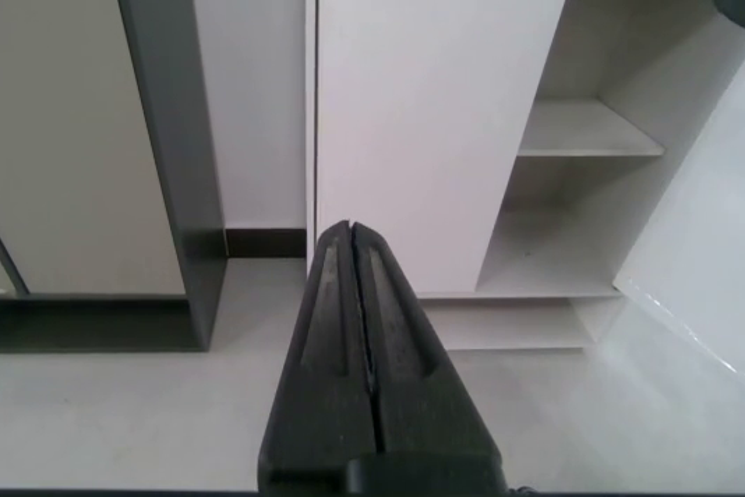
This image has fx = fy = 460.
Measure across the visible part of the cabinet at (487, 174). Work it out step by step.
Actual size ≈ 50.2 cm
Edge pixels: (314, 174), (675, 174)
Size in pixels = 675 - 314 = 361 px
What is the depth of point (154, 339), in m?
0.815
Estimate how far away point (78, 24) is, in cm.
48.2
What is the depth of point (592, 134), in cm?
69.7
